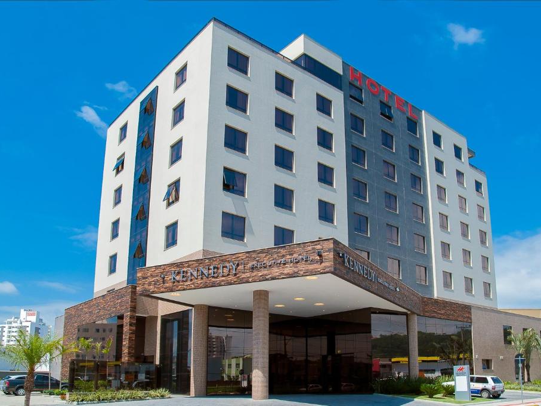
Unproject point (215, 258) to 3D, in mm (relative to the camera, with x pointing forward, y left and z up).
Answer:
(29504, 2892, -2909)

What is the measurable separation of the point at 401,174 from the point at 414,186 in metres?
2.40

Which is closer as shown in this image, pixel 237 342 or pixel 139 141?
pixel 237 342

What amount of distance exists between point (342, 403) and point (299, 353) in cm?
1083

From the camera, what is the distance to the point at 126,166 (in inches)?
1867

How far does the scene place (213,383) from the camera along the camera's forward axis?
3474cm

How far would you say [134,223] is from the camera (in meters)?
43.2

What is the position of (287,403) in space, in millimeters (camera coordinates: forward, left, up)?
(28019, -870, -10078)

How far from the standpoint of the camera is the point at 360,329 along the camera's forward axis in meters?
39.0

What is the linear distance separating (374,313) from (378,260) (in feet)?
26.8

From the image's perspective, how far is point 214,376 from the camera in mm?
34925

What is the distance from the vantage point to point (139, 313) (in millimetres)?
37849

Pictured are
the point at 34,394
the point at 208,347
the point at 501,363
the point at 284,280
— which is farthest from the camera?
the point at 501,363

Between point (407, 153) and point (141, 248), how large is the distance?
1059 inches

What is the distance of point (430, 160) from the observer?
55460mm

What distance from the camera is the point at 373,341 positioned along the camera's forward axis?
38672 mm

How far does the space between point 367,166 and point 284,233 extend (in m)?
12.9

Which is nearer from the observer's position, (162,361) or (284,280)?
(284,280)

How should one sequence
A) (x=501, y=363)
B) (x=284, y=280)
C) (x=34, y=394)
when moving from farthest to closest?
(x=501, y=363), (x=34, y=394), (x=284, y=280)

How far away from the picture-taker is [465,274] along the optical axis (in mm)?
56255

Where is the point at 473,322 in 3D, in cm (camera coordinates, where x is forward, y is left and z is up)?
(4988, -1826, -1076)

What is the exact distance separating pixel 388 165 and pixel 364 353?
18.8 m
